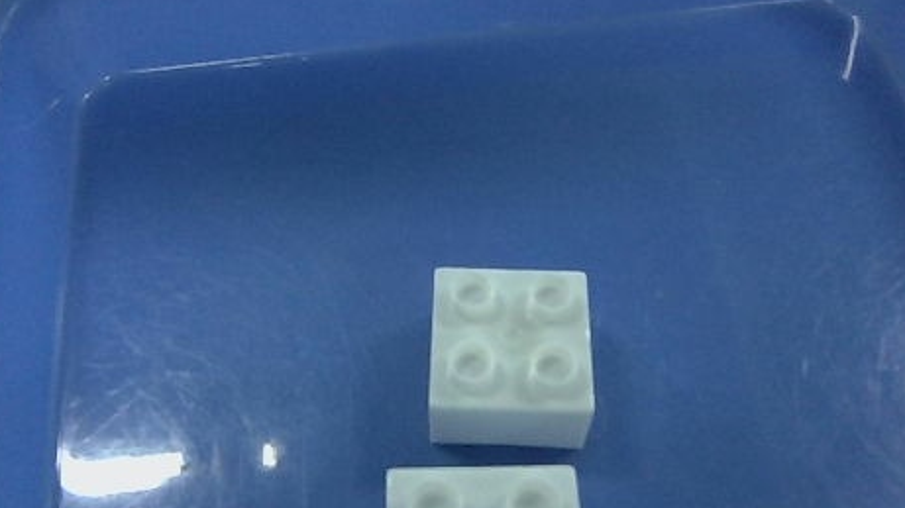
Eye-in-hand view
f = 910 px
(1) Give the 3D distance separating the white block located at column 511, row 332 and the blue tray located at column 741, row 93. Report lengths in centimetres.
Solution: 10.8
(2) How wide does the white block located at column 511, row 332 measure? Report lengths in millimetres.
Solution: 32
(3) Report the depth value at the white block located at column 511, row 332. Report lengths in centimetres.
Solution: 18.6
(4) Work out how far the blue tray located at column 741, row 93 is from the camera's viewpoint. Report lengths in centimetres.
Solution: 24.5
